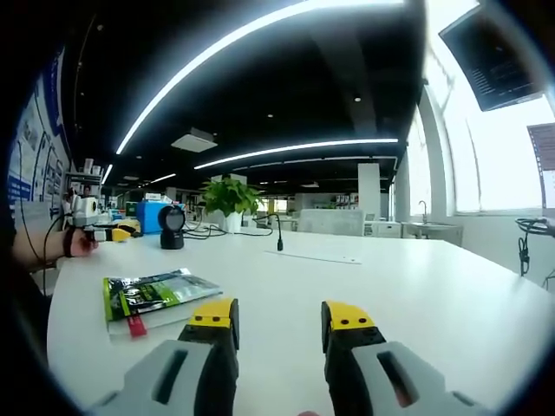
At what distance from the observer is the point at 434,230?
124.6cm

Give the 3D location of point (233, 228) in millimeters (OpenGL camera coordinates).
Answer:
(-308, -83, -1009)

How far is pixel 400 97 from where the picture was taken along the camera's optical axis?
2109mm

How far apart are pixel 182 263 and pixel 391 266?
490 mm

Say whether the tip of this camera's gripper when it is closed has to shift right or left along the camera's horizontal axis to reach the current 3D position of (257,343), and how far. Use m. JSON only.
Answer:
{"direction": "left", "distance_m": 0.040}

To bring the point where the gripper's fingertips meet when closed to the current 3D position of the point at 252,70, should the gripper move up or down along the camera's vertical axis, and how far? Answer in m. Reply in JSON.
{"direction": "up", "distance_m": 2.035}

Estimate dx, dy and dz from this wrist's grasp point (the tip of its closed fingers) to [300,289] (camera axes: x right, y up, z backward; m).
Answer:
(0.009, -0.068, -0.155)

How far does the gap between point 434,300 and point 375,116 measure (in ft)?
11.60

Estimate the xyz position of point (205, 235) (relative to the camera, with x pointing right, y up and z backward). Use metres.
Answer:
(-0.386, -0.102, -0.801)

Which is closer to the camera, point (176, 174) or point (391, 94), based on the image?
point (391, 94)

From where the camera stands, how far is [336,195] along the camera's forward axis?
200.91 inches

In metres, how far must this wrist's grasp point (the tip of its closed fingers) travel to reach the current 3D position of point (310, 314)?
0.10

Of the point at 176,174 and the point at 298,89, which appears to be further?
the point at 176,174

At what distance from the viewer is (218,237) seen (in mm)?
762

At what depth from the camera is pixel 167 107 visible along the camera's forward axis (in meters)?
2.46

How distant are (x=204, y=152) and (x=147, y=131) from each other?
5.835 feet

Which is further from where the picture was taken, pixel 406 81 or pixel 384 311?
pixel 406 81

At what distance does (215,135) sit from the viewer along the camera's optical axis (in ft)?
12.41

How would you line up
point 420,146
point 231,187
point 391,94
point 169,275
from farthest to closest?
1. point 420,146
2. point 391,94
3. point 231,187
4. point 169,275

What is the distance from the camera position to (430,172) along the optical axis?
1917 mm

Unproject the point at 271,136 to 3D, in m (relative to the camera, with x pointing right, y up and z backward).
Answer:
(-0.370, 1.768, -3.935)

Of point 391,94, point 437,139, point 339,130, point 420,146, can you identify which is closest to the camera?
point 437,139

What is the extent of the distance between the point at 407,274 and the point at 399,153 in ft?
16.38

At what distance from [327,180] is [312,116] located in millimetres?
2304

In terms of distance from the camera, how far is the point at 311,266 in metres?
0.41

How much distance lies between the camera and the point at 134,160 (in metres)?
4.28

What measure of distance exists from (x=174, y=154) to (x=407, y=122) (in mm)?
5931
